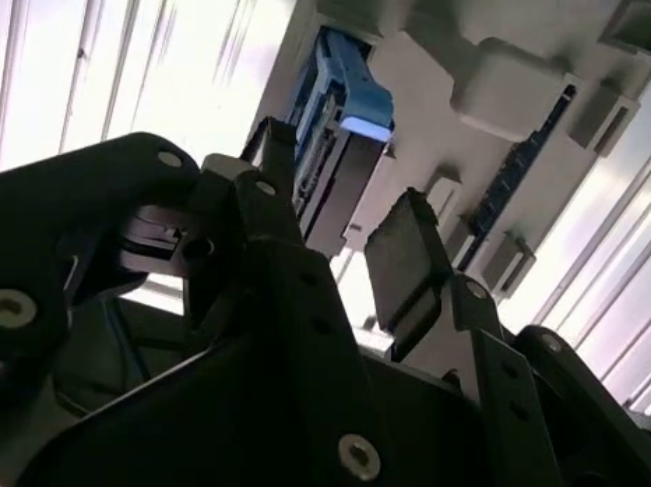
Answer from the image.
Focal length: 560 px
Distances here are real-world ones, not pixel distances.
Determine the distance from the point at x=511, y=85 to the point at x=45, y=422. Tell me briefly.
Close to 174 millimeters.

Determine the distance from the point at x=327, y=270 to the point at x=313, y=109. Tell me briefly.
Close to 136 millimeters.

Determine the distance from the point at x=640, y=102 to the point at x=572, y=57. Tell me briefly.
Close to 45 millimeters.

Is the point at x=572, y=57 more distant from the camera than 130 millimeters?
yes

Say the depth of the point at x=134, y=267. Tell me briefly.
About 100 millimeters.

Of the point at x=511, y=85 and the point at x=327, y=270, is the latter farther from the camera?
no

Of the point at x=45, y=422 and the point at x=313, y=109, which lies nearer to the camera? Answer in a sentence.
The closer one is the point at x=45, y=422.

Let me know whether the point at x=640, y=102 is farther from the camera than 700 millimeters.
no

